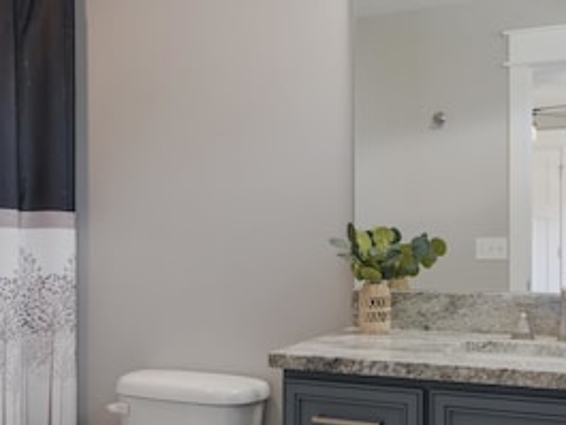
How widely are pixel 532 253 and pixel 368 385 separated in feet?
2.23

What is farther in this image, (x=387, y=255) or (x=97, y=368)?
(x=97, y=368)

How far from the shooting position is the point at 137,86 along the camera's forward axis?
94.7 inches

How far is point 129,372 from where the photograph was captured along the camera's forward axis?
2.36 meters

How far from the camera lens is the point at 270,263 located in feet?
7.23

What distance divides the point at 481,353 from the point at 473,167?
57cm

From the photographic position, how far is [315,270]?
7.06 ft

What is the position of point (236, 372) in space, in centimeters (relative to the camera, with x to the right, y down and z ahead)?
(-14, 49, 222)

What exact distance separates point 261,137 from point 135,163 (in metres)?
0.45

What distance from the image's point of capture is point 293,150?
2.19m

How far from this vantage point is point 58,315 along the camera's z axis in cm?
232

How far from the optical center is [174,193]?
92.1 inches

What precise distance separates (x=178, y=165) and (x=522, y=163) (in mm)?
1022

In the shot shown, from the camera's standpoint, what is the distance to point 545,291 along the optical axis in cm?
193

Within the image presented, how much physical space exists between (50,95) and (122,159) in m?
0.30

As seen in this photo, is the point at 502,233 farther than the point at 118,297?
No

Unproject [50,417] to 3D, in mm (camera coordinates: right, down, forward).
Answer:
(-729, 643, 2272)

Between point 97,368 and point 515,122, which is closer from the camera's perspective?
point 515,122

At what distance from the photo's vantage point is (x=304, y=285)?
2.16 m

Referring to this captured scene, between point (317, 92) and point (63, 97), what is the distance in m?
0.83

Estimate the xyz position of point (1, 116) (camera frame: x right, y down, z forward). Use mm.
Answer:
(-825, -278, 2173)
